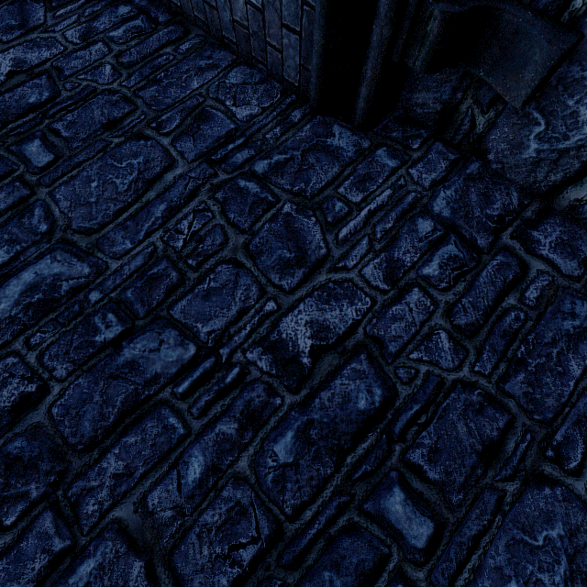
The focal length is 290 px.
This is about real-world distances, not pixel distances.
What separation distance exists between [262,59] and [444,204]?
1948 millimetres

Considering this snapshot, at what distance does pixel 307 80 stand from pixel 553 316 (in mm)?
2466

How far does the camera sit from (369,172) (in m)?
2.28

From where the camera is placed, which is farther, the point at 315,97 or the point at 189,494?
the point at 315,97

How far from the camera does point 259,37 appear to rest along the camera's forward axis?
2.35m

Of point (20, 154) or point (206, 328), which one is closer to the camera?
point (206, 328)

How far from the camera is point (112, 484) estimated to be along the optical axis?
1598 millimetres

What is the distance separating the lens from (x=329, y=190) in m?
2.22

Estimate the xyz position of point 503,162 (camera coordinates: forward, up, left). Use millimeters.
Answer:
(2223, 990, -1587)

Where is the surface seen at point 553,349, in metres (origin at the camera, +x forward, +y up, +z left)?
(1.86, -0.36, -1.65)

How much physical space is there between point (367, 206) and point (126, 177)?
1843 millimetres

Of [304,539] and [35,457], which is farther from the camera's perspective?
[35,457]

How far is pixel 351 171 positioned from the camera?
2279 mm

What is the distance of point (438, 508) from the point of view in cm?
158

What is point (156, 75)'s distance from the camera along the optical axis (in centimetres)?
259

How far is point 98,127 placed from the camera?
7.86 ft

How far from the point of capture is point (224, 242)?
2.07m

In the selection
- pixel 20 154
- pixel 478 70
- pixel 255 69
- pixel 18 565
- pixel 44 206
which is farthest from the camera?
pixel 255 69

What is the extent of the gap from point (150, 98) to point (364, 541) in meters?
3.49

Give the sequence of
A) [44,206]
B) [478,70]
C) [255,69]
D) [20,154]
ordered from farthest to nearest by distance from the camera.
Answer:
[255,69] → [20,154] → [44,206] → [478,70]

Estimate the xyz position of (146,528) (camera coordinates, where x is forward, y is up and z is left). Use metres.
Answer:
(1.54, -1.23, 0.77)

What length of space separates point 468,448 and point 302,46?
9.43 feet

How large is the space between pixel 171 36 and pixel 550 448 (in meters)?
4.35
